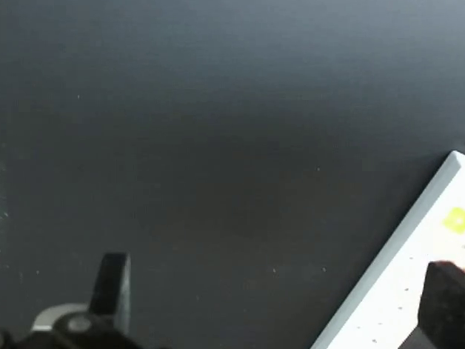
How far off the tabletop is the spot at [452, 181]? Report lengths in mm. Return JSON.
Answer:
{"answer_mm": 22}
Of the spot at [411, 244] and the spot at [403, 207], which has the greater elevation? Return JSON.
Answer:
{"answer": "spot at [411, 244]"}
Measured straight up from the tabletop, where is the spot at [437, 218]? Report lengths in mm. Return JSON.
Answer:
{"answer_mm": 26}
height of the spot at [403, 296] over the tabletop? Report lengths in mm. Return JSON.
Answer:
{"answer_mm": 26}
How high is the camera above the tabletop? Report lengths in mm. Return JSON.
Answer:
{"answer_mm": 455}
